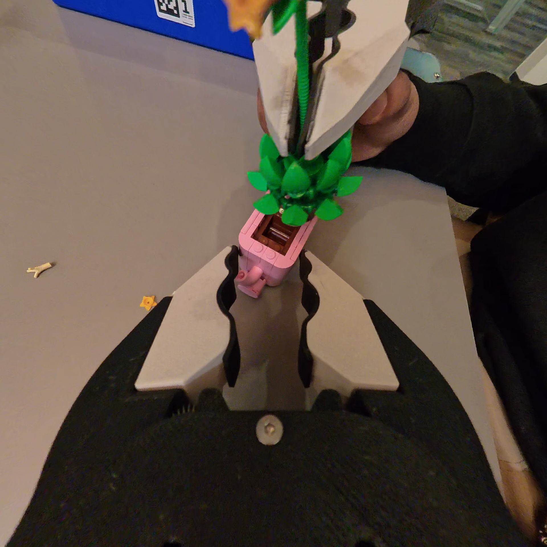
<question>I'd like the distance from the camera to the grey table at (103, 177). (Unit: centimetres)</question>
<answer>From the lens, the grey table at (103, 177) is about 18.3 cm away.</answer>
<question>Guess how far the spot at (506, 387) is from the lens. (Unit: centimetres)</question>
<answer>Seen from the camera, the spot at (506, 387) lies at a depth of 18.3 cm.</answer>
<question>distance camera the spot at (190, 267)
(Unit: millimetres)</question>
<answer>The range from the camera to the spot at (190, 267) is 168 mm.</answer>
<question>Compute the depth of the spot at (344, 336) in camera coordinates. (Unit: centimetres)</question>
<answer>The camera sees the spot at (344, 336) at a depth of 7.7 cm.</answer>
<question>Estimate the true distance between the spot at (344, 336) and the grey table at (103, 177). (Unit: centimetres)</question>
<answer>Straight-line distance, the spot at (344, 336) to the grey table at (103, 177): 21.5 cm.</answer>
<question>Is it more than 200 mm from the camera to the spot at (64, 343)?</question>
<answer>no</answer>
